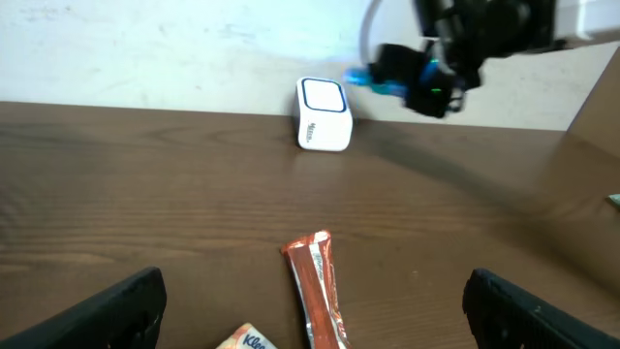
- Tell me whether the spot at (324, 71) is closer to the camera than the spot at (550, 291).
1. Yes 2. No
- 2
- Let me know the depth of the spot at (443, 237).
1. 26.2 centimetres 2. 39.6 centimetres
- 2
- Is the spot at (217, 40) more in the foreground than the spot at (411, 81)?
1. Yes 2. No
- 2
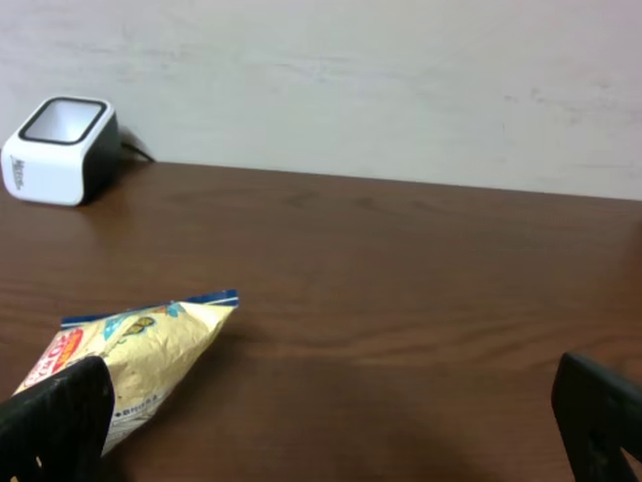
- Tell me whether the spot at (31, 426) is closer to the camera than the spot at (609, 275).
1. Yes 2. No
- 1
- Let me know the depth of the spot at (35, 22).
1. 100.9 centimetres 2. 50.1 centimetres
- 2
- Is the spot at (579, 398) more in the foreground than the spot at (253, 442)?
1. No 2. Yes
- 2
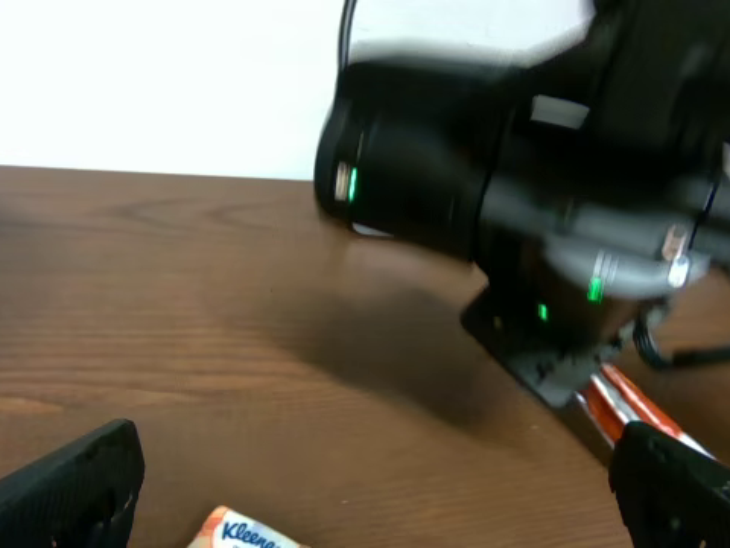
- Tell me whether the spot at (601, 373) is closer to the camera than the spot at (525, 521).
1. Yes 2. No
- 2
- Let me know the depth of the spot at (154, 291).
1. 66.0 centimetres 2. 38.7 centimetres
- 2
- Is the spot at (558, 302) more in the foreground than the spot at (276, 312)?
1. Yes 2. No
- 1
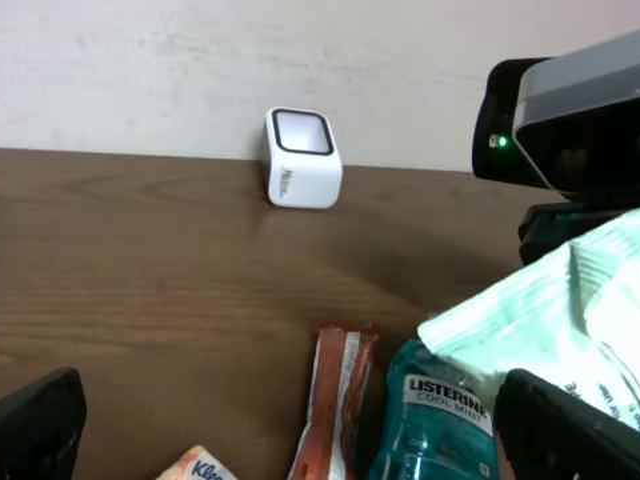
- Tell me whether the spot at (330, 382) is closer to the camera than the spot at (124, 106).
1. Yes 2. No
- 1
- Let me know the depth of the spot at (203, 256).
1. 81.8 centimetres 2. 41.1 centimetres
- 2
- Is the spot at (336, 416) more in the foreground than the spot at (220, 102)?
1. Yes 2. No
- 1
